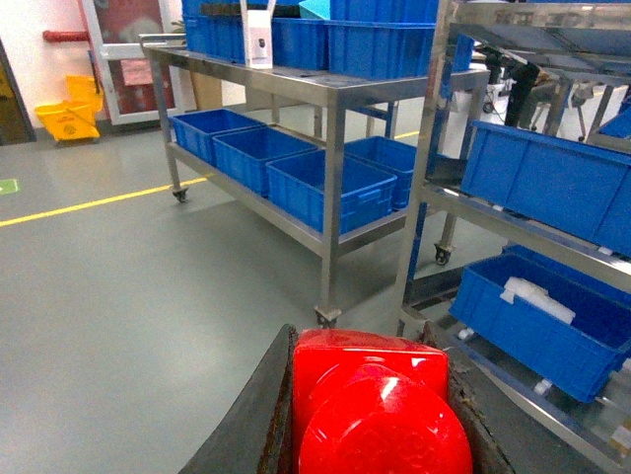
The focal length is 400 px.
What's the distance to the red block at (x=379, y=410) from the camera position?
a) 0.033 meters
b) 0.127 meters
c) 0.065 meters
c) 0.065 meters
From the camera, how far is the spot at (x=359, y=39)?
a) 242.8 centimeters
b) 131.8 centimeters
b) 131.8 centimeters
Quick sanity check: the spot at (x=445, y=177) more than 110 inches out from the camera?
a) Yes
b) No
b) No
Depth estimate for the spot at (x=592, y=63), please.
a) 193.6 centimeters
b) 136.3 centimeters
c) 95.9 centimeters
c) 95.9 centimeters
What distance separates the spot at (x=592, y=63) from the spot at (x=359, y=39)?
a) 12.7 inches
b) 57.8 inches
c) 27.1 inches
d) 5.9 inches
c) 27.1 inches
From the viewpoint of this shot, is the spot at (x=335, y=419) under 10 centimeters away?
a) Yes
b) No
a) Yes
